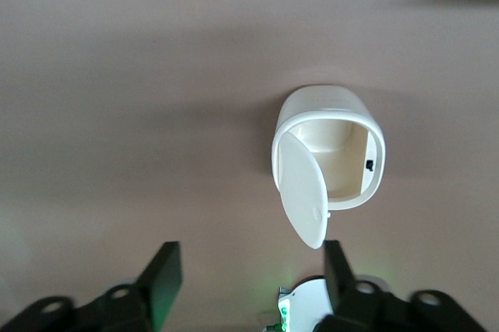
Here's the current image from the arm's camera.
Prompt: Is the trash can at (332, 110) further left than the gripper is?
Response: no

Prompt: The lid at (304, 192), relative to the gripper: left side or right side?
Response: Looks like right.

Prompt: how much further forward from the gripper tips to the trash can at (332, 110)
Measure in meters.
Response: 0.23 m.

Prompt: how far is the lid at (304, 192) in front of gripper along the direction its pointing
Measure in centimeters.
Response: Approx. 19 cm.

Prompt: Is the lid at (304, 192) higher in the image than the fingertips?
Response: Yes.

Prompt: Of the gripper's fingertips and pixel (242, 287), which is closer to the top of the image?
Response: The gripper's fingertips are nearer the top of the image than pixel (242, 287).

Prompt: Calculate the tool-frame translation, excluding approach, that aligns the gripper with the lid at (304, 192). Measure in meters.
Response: You'd move 0.04 m right and 0.04 m down.

